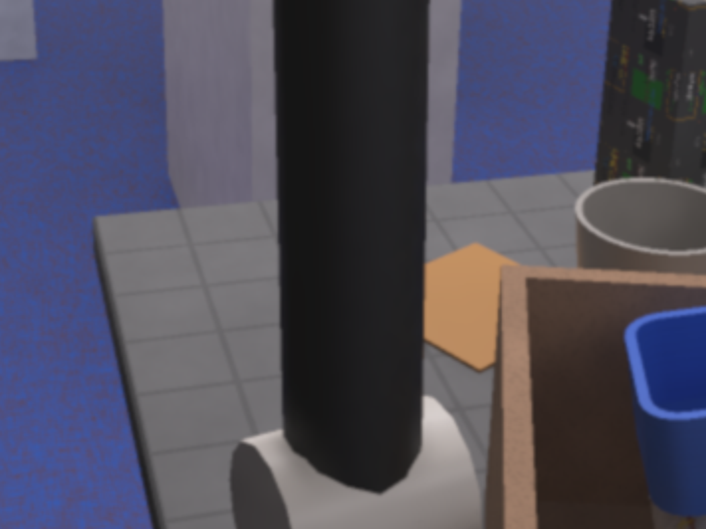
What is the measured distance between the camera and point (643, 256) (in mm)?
668

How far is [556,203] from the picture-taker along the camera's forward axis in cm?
97.0

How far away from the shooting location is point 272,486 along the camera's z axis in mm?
473

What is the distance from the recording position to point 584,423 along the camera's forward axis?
662 mm

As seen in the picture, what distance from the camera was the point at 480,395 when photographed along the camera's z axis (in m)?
0.766

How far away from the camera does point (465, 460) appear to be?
1.602ft

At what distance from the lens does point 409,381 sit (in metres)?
0.466

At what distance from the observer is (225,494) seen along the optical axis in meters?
0.692

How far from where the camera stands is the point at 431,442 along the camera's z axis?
1.603 feet
